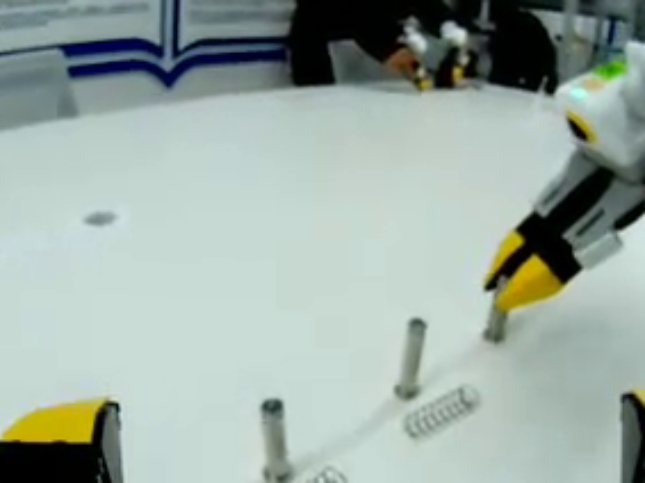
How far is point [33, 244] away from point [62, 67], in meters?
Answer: approx. 0.787 m
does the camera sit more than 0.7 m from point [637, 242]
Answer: no
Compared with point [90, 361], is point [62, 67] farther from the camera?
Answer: yes
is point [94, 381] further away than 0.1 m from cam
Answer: yes
